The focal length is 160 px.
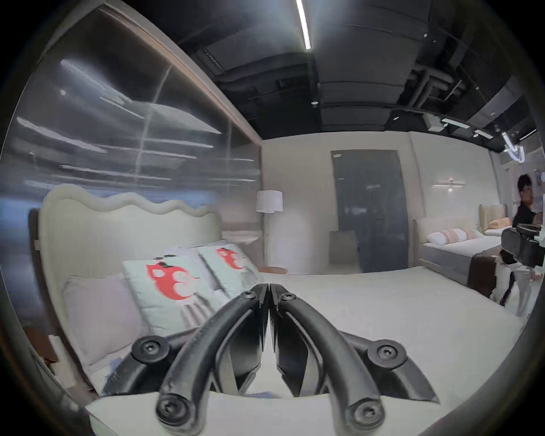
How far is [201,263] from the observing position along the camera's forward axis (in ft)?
3.133

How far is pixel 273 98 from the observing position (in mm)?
2962

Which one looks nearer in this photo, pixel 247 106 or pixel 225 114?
pixel 225 114

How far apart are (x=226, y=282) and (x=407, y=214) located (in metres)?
3.183

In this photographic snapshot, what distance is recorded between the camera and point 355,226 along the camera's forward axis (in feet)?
8.660

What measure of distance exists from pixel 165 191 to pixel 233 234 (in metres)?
1.047

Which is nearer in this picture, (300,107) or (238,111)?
(238,111)

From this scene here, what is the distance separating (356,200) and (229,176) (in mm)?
2168

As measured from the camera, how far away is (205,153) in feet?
4.991

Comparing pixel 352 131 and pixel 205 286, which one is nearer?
pixel 205 286

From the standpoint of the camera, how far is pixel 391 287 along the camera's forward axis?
2.606 feet

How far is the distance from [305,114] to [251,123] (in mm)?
1255

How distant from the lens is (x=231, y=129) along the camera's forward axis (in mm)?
2082

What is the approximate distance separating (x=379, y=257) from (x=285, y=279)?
223.8 centimetres

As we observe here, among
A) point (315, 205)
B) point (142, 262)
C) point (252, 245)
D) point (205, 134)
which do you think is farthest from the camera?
point (315, 205)

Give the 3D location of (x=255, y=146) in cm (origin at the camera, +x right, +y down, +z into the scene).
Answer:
(-34.1, -139.7, 293.6)

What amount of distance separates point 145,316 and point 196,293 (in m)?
0.250

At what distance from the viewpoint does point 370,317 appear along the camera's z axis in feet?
1.806

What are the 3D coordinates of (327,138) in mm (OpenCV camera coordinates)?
(1070, -1549, 2817)

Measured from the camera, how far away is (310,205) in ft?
9.437

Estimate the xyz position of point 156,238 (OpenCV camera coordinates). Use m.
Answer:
(-0.742, 0.133, 0.857)

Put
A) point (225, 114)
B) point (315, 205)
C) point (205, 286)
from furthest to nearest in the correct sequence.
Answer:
1. point (315, 205)
2. point (225, 114)
3. point (205, 286)

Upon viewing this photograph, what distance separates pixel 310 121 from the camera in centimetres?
294.1
